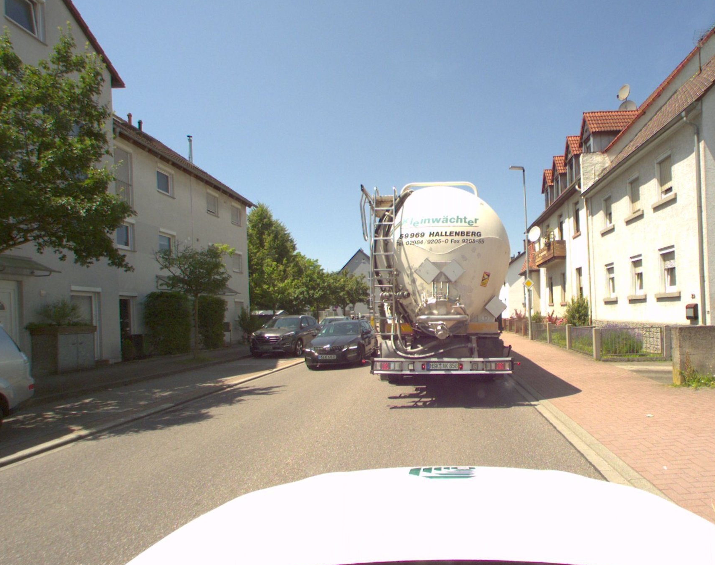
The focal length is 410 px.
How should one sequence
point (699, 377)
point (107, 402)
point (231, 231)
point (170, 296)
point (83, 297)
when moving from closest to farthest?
point (699, 377) < point (107, 402) < point (83, 297) < point (170, 296) < point (231, 231)

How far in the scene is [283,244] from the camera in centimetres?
4769

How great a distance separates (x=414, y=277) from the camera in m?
6.75

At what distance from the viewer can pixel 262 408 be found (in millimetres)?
7427

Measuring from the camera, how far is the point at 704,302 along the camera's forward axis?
939 centimetres

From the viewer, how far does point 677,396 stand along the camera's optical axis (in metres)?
5.48

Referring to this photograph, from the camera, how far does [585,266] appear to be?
18.4 meters

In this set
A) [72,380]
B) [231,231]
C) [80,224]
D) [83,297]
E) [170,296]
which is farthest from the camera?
[231,231]

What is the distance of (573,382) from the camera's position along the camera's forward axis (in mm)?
7528

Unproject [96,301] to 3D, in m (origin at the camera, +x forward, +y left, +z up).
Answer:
(15.23, 8.22, -0.68)

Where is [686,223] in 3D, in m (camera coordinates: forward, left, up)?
(10.38, -9.54, 1.75)

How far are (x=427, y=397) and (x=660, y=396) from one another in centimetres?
375

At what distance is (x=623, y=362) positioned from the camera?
9600 millimetres

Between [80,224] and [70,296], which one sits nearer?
[80,224]

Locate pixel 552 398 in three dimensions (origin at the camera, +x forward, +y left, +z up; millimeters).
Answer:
(6436, -3386, -1969)

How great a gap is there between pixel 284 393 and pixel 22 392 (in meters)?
3.89

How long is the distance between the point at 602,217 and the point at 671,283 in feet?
18.3

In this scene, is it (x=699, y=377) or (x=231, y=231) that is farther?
(x=231, y=231)

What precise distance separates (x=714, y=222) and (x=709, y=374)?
5.58 metres

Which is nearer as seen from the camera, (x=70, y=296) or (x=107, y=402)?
(x=107, y=402)

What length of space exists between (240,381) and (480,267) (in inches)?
278

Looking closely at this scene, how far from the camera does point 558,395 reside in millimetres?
6606

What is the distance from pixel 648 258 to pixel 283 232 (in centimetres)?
4001
